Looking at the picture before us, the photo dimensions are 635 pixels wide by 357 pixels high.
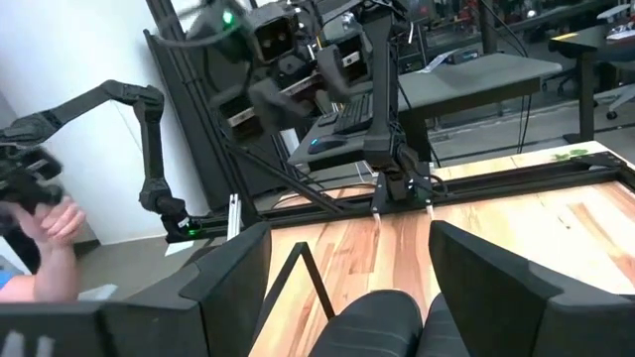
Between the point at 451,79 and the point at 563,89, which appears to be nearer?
the point at 451,79

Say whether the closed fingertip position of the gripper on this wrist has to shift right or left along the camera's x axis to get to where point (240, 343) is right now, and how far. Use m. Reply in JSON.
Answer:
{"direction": "left", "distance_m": 0.031}

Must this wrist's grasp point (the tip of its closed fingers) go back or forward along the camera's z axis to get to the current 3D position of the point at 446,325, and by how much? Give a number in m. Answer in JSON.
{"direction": "forward", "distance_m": 0.168}

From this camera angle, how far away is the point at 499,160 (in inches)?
29.46

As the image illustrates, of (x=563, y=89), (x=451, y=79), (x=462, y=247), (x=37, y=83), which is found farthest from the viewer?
(x=563, y=89)

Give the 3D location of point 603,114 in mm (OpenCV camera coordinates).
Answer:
(2406, -558, 2732)

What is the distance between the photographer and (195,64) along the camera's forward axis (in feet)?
2.204

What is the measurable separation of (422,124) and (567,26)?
3088 mm

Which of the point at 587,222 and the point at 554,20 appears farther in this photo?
the point at 554,20

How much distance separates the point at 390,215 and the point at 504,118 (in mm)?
3300

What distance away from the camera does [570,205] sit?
53.0cm

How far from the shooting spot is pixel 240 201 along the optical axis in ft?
2.530

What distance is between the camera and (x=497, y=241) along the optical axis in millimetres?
507

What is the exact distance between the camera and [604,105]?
110.81 inches

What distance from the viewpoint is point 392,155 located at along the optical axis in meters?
0.584

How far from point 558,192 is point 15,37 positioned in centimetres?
368.5

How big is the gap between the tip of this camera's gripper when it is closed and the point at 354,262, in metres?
0.484

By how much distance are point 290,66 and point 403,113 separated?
645 millimetres

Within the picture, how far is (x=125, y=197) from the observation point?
10.827ft

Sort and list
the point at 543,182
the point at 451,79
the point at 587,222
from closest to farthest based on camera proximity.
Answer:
1. the point at 587,222
2. the point at 543,182
3. the point at 451,79

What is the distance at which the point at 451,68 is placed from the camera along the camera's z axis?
1.246 meters

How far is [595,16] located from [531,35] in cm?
50.6

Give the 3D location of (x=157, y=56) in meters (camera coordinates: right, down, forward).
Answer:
(-1.524, -1.134, 2.930)

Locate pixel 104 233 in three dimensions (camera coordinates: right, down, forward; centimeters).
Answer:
(-241.7, 59.7, 352.6)

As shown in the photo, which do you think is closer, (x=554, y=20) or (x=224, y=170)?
(x=224, y=170)

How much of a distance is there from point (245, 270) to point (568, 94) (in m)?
3.967

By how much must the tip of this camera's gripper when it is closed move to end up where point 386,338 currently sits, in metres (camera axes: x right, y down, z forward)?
(0.044, 0.120, 0.169)
